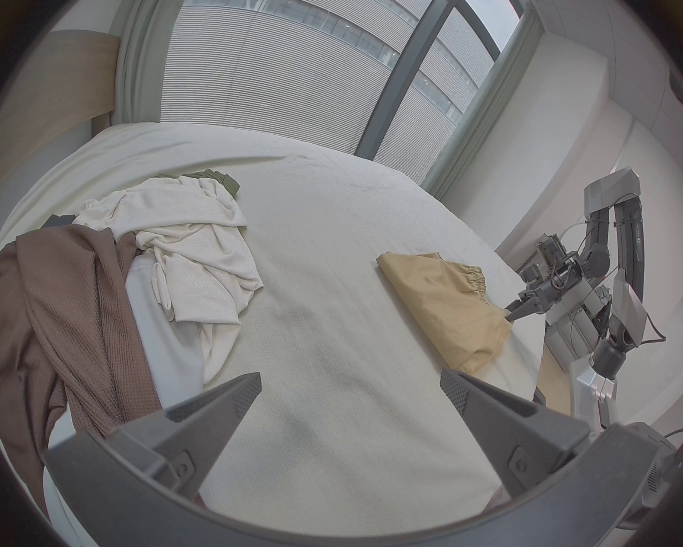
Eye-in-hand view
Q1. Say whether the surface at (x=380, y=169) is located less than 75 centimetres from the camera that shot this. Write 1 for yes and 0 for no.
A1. 0

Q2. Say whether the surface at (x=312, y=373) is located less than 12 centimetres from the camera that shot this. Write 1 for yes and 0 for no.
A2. 0

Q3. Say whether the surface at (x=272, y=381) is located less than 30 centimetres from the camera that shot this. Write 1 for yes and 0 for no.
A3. 1

